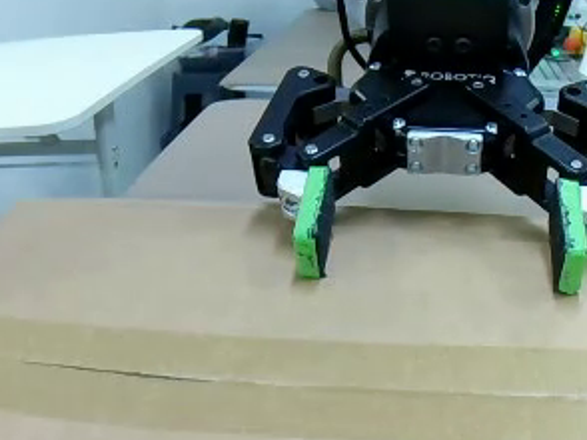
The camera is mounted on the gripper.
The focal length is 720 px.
Input: Does the surface at x=214, y=375 lie farther from the camera than the surface at x=472, y=47? True or false?
Output: False.
Input: The surface at x=262, y=353 is it farther from camera than the surface at x=184, y=89? True or false?
Output: False.
Input: Between the surface at x=368, y=83 and the surface at x=44, y=359, what's the distance? Give it in m.
Output: 0.173 m.
